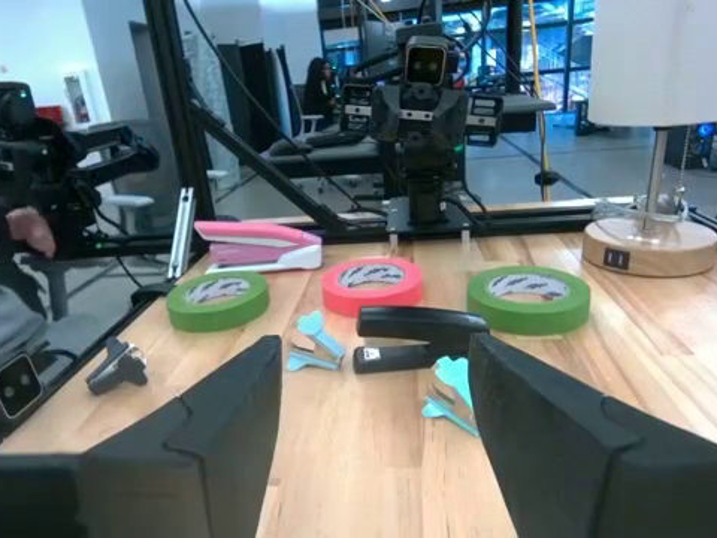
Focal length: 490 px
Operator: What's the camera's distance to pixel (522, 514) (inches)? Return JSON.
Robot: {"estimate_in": 3.3}
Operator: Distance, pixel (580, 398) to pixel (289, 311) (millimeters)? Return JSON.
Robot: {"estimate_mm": 501}
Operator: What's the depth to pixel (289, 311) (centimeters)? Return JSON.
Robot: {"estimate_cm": 56.2}
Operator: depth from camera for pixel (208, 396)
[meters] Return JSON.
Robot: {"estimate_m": 0.072}
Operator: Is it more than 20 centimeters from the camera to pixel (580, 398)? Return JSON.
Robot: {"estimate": false}
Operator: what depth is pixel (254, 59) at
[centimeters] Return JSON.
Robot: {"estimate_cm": 408.7}
